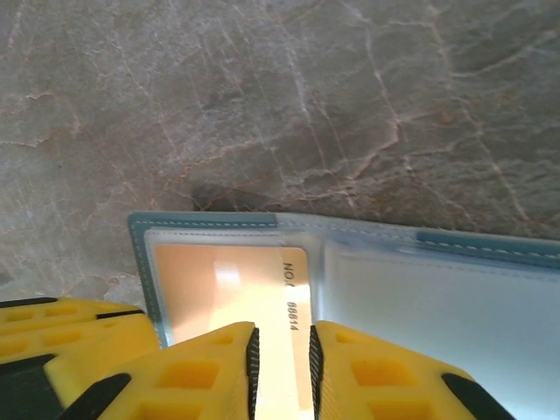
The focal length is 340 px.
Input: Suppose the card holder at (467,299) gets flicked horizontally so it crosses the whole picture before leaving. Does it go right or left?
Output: left
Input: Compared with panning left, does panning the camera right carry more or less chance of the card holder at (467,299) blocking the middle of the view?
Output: more
